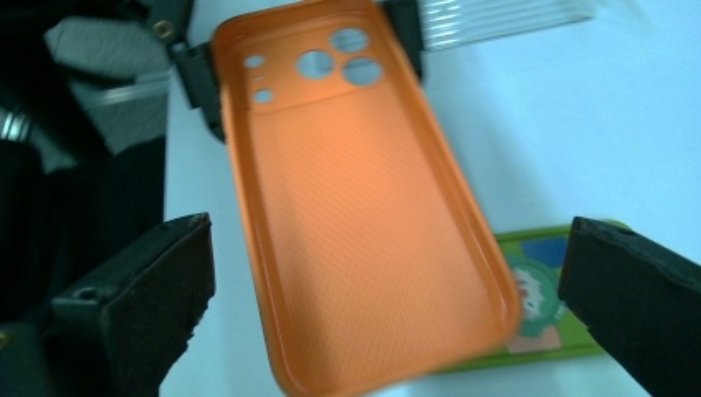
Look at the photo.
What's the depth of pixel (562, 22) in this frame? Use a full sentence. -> Pixel (562, 22) appears at a camera distance of 12.6in.
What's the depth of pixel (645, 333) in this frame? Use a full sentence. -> Pixel (645, 333) appears at a camera distance of 2.7in.
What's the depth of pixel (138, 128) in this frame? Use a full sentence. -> Pixel (138, 128) appears at a camera distance of 39.4in.
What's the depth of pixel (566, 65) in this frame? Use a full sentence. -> Pixel (566, 65) appears at a camera distance of 11.8in.
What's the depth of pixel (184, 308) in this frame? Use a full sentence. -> Pixel (184, 308) appears at a camera distance of 2.9in.
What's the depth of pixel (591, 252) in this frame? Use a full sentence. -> Pixel (591, 252) appears at a camera distance of 3.2in.
